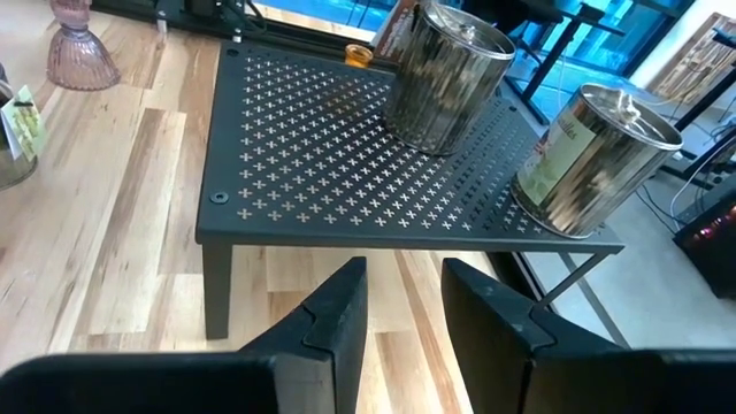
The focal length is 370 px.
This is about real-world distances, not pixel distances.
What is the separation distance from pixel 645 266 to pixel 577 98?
233.5cm

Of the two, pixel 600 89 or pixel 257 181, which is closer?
pixel 257 181

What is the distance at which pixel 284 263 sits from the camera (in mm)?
353

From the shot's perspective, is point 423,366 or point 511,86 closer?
point 423,366

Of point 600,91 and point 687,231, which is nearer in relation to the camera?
point 600,91

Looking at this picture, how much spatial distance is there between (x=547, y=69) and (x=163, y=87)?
11.090 ft

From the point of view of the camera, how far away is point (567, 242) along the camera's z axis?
0.284m

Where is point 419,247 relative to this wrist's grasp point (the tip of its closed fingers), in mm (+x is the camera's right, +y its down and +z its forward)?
(18, 7, 131)

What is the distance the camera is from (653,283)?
6.522ft

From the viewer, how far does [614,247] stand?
0.304 metres

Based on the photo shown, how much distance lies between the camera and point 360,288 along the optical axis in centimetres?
8.5

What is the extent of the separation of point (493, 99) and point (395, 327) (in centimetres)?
28.3

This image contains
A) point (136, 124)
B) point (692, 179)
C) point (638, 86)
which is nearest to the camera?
point (136, 124)

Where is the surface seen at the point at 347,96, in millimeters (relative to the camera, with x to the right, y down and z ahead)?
(-24, -99, 329)

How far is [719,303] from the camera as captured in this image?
204.8 centimetres

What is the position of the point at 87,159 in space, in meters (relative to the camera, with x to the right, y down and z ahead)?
(-0.281, -0.048, 0.361)

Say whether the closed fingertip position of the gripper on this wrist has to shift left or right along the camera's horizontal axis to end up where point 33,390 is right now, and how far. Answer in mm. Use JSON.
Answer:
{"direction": "left", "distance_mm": 42}

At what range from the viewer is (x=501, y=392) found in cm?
6.9

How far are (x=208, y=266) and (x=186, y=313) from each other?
0.341 ft

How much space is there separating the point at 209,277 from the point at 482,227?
18.2cm

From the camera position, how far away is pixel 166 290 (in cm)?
29.8

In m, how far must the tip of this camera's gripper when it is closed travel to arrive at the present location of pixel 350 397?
0.042

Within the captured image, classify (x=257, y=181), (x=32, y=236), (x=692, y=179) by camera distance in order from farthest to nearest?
(x=692, y=179) → (x=32, y=236) → (x=257, y=181)

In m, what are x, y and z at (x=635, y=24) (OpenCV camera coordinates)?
(2.666, -1.880, 3.772)

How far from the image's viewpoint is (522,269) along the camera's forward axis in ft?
1.409

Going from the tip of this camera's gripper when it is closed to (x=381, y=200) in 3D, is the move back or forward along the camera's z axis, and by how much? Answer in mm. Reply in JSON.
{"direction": "forward", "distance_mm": 137}

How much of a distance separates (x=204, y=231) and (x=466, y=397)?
25.8 centimetres
